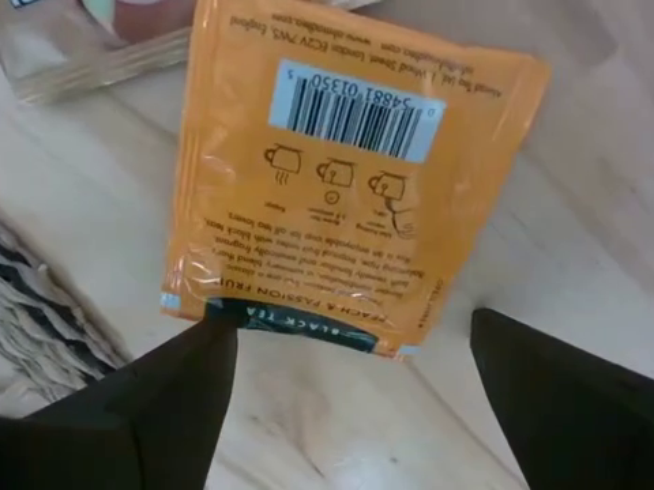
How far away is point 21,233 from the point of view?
0.342 ft

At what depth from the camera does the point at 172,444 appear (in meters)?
0.069

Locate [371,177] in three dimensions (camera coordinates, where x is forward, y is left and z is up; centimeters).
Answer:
(8.5, -0.8, 1.3)

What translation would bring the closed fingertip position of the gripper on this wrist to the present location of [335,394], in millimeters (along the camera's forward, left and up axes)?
(14, 5, -22)

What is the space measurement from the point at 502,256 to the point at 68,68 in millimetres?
99

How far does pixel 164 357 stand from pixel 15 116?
0.062 m

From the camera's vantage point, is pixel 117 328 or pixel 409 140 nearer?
pixel 409 140

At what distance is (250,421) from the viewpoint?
131 mm

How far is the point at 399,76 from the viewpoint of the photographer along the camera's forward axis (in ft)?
0.250

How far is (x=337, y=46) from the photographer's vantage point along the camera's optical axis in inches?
2.92

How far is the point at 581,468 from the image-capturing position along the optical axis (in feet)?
0.232

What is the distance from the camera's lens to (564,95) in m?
0.083

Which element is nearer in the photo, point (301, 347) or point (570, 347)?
point (570, 347)

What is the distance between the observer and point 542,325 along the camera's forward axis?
10.7 cm

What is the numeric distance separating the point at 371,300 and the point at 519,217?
0.036m

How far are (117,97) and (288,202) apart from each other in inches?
1.61

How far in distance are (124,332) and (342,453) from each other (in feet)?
0.244

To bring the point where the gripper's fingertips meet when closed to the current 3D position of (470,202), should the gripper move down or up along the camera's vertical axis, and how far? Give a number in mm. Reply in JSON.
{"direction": "up", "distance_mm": 28}

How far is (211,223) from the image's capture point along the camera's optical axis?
0.300ft

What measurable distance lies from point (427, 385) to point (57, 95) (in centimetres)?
11.1

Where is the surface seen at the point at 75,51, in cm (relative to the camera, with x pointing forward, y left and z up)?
(8.4, 4.9, 3.8)

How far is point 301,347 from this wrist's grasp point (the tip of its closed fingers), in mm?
17

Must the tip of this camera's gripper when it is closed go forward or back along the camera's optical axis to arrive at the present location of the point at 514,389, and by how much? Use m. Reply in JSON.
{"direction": "back", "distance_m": 0.020}

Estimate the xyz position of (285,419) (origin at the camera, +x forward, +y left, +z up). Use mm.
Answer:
(129, 12, -52)
